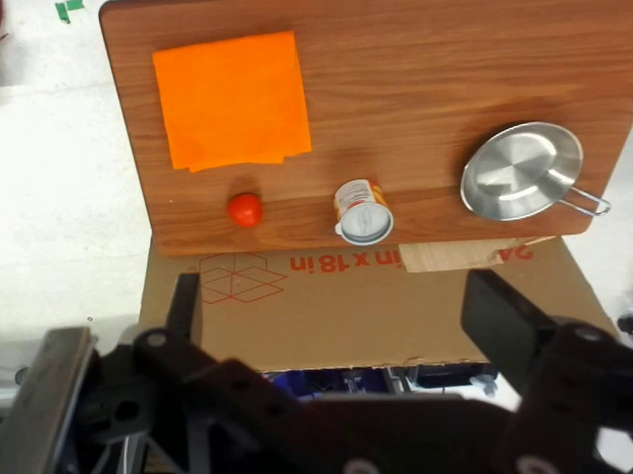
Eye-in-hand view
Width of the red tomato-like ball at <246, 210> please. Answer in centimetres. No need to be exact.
That'd be about 5 centimetres.
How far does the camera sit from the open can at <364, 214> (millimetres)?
Its depth is about 563 millimetres.
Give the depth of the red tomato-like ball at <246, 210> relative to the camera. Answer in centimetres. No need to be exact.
I'd estimate 61 centimetres.
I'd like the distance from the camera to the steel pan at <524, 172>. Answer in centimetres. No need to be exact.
It's about 57 centimetres away.
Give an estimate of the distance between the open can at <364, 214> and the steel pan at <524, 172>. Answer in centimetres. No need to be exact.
That's roughly 20 centimetres.
